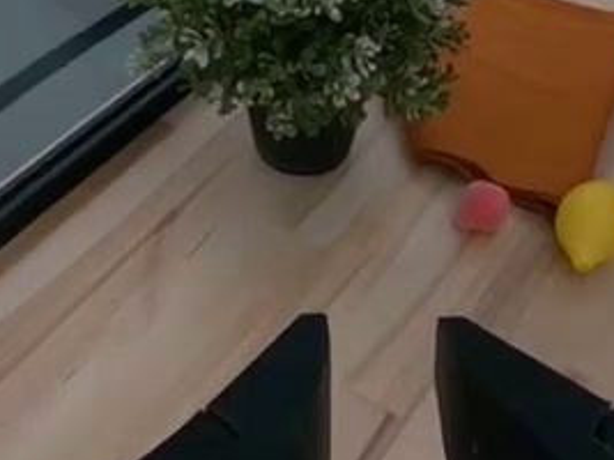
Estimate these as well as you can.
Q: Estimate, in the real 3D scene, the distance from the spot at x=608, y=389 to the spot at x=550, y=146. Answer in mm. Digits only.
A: 174
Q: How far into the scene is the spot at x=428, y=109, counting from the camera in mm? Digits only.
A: 370
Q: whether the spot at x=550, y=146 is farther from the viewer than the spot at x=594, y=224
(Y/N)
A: Y
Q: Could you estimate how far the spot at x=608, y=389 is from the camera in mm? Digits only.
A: 391
